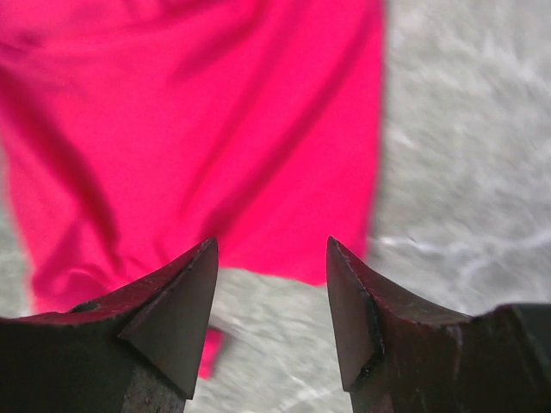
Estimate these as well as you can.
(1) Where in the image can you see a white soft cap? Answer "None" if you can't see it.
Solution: None
(2) Find the cloth. Give the pixel, then the depth in millimetres. Answer "None" if you can't see it.
Solution: (x=198, y=129), 238 millimetres
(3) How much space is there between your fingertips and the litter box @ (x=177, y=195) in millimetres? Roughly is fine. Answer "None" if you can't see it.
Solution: None
